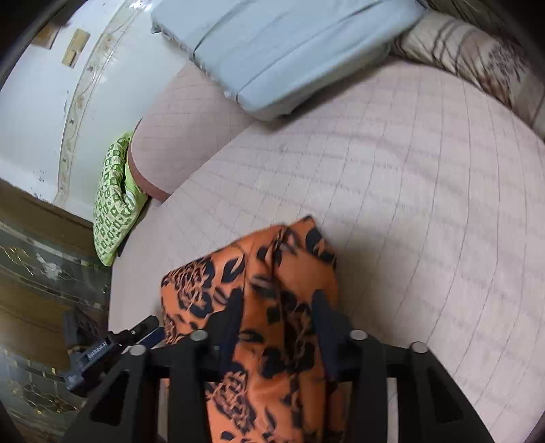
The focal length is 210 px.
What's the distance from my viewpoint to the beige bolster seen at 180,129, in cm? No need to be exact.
43 cm
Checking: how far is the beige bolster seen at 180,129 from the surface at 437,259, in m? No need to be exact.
0.55 m
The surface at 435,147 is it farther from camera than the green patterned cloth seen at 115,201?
no
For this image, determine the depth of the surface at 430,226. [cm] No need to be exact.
13 cm
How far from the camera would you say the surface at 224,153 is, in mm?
426 mm
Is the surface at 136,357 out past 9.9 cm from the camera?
no
